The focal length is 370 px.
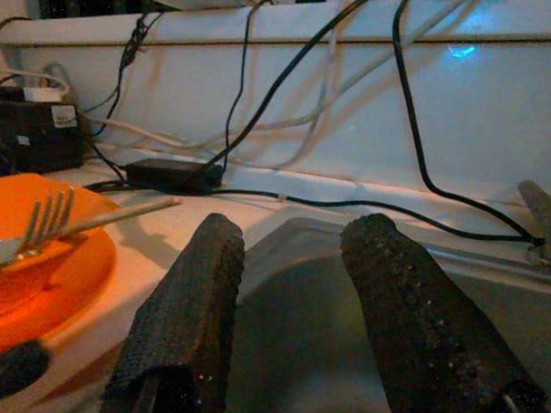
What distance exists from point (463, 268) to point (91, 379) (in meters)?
0.314

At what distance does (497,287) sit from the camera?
1.079ft

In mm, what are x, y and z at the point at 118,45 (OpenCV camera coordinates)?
(-240, -245, 552)

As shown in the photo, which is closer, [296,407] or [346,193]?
[296,407]

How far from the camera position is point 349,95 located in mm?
416

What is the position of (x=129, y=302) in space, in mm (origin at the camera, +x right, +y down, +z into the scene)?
(-105, 69, 262)

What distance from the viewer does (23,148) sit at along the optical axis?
550 mm

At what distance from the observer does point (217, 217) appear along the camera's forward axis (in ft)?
0.331

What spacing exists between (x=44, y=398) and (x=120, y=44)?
0.515 meters

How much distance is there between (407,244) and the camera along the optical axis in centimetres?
8.3

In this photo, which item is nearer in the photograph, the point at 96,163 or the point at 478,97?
the point at 478,97

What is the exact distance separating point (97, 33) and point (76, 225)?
46.7cm

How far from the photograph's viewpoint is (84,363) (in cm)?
20.3

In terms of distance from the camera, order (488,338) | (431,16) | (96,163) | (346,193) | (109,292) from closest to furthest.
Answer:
(488,338) < (109,292) < (431,16) < (346,193) < (96,163)

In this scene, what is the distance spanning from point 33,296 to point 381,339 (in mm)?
250

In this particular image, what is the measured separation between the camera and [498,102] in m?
0.352

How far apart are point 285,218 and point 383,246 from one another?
0.347 metres

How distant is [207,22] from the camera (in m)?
0.458

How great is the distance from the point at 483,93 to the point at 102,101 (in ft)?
1.829

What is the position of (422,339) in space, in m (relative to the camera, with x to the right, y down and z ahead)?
(0.026, 0.024, 0.066)

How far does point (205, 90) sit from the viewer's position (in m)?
0.503

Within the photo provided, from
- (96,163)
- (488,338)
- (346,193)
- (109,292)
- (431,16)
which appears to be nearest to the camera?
(488,338)
